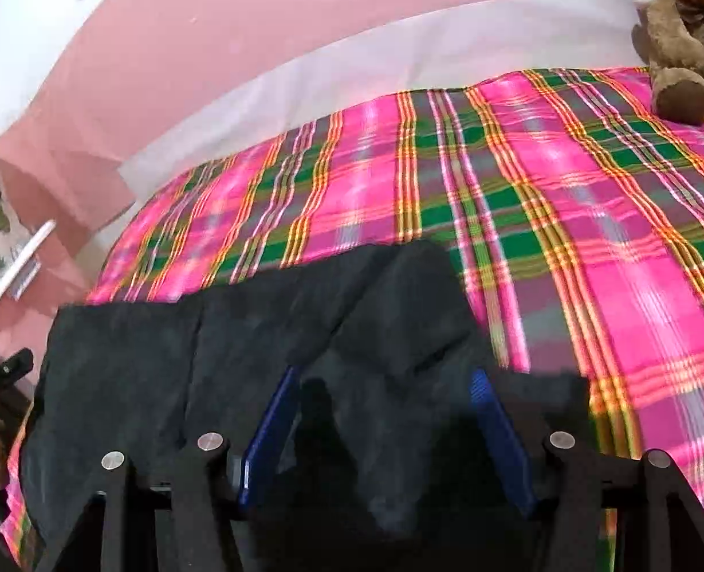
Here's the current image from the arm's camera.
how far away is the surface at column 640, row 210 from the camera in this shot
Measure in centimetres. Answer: 26.1 centimetres
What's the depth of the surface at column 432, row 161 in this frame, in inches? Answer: 17.8 inches
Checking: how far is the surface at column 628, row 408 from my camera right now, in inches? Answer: 6.3 inches
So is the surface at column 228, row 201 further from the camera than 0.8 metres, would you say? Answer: no
